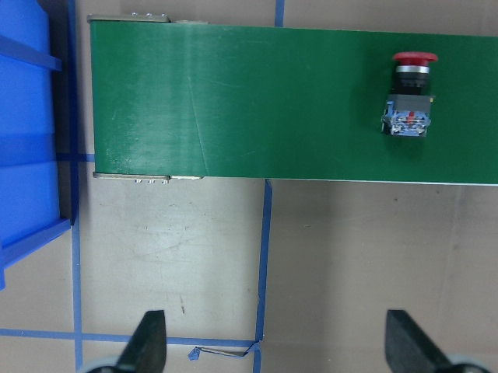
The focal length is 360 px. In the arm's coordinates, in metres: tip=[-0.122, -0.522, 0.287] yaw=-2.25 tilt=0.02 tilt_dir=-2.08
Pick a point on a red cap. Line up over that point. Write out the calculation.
Red cap: at (419, 58)
Spot straight below the gripper: (258, 208)
Error right in the picture ≈ 0.153 m
Error up in the picture ≈ 0.157 m
Picture right, in the arm's axes = (cos(yaw), sin(yaw)) = (cos(-2.25), sin(-2.25)) = (-0.628, -0.778)
Picture up, in the arm's axes = (-sin(yaw), cos(yaw)) = (0.778, -0.628)
Move = error right × picture right + error up × picture up = 0.153 × (-0.628, -0.778) + 0.157 × (0.778, -0.628) = (0.026, -0.218) m
New position = tip + move = (-0.122, -0.522) + (0.026, -0.218) = (-0.096, -0.740) m
Distance to move = √(0.026² + (-0.218)²) = 0.220 m
Lined up already (within 0.02 m)? 0.220 ≥ 0.02, so no
